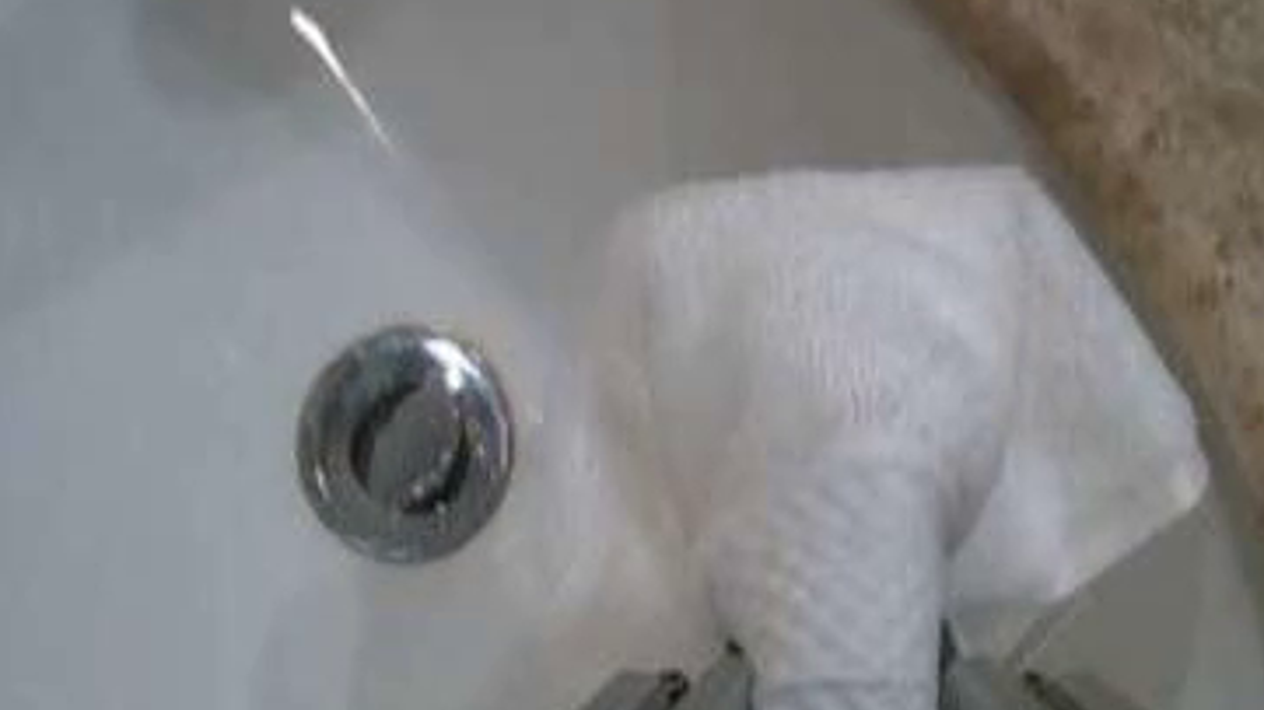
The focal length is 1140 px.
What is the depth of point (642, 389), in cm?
20.5
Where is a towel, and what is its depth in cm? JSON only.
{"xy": [870, 365], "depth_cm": 18.6}
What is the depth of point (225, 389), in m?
0.328
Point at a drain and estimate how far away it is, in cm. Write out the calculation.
Location: (404, 438)
Edges: (299, 445), (512, 445)
Apparent size = 512 − 299 = 213 px
Physical size ≈ 6.1 cm
Distance from the camera = focal length × physical size / apparent size = 1140 × 6.1 / 213 = 32.6 cm
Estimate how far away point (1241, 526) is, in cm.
22.0
